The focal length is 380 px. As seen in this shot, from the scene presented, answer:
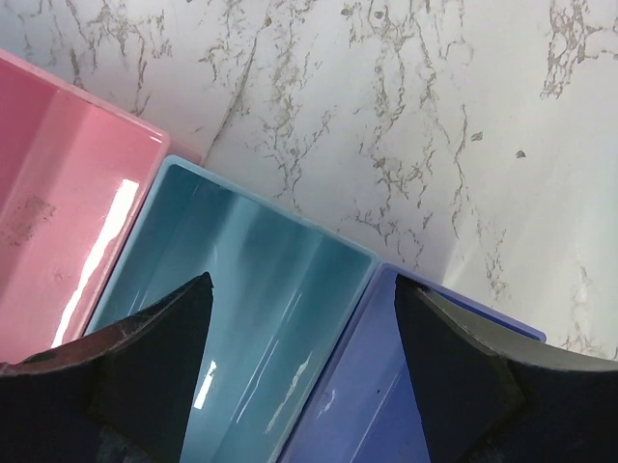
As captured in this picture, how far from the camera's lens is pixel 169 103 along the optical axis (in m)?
0.176

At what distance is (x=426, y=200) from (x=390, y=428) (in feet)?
0.415

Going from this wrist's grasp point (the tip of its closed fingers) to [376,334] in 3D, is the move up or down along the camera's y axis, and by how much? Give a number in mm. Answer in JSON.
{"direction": "down", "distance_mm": 34}

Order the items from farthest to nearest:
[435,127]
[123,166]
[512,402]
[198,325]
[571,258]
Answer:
[571,258] > [435,127] > [123,166] > [198,325] > [512,402]

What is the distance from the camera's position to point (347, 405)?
0.672 feet

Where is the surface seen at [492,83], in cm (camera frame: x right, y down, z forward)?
(9.8, -7.9, 19.7)

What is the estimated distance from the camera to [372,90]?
0.620 ft

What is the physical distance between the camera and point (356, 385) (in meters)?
0.204

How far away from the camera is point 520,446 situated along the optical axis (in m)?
0.066

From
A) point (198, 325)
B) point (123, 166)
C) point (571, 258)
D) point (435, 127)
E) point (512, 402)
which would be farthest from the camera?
point (571, 258)

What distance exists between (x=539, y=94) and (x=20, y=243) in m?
0.272

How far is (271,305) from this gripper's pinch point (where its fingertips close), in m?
0.051

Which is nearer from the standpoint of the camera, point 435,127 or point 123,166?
point 123,166

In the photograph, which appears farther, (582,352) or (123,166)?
(582,352)

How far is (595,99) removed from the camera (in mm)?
207

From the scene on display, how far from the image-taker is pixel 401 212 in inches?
7.85

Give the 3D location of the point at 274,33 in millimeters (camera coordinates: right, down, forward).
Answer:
(-16, -95, 179)

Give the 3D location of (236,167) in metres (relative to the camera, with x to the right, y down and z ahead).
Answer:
(-0.035, -0.032, 0.184)

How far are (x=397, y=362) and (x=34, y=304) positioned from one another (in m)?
0.185

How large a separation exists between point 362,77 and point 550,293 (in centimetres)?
16.4

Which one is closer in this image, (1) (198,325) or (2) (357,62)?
(1) (198,325)

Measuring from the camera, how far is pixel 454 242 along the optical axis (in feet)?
0.675

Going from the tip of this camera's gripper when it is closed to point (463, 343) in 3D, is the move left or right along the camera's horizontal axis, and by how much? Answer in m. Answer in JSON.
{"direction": "right", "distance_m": 0.037}

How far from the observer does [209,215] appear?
184 mm

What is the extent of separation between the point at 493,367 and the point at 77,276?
181mm

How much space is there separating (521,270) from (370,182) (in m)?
0.103

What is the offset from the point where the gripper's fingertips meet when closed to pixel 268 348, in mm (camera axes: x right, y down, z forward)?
(-18, 40, 46)
